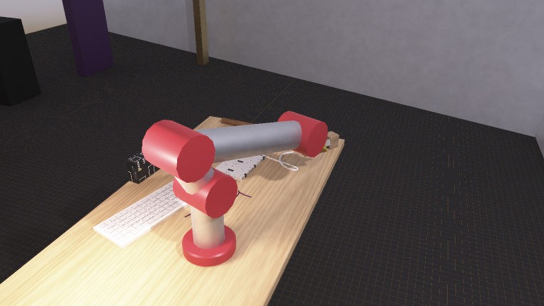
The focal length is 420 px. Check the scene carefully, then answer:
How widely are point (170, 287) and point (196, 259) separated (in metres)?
0.091

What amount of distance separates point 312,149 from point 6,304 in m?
0.842

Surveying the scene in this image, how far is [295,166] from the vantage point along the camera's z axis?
1508mm

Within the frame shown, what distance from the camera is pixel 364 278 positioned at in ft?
6.133

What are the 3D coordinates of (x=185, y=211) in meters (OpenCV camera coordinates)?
(-0.263, 0.178, 1.277)

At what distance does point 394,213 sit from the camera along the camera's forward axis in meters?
2.290

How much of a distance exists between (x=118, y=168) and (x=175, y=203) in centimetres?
154.2

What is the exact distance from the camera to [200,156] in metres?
0.903

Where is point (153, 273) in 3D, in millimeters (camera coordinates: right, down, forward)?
(-298, 302, 1054)

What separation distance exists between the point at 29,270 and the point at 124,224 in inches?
9.87

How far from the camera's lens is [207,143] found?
2.976 feet

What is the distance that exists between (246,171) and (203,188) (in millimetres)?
498

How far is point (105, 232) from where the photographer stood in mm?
1165

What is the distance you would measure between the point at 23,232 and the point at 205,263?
4.962ft

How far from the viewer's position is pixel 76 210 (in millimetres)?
2280

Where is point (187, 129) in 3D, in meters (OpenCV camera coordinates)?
(-0.183, -0.051, 0.906)

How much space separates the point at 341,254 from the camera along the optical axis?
2002 millimetres

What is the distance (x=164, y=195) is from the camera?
1.318 meters
